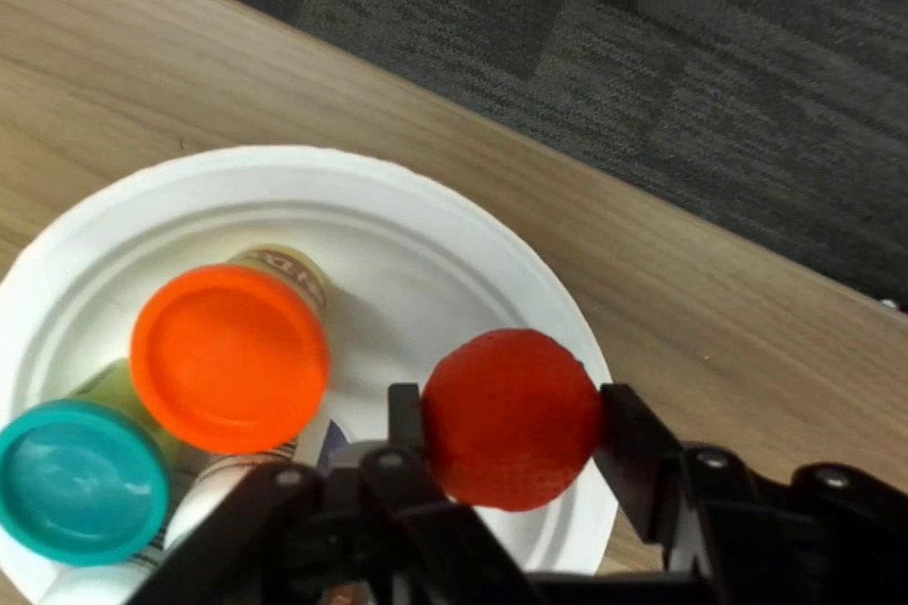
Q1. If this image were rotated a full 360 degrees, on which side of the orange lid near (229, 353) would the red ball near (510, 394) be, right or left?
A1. Right.

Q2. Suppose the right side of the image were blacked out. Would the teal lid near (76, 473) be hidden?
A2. No.

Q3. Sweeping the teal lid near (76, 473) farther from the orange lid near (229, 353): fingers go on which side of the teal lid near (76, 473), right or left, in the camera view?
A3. Right.

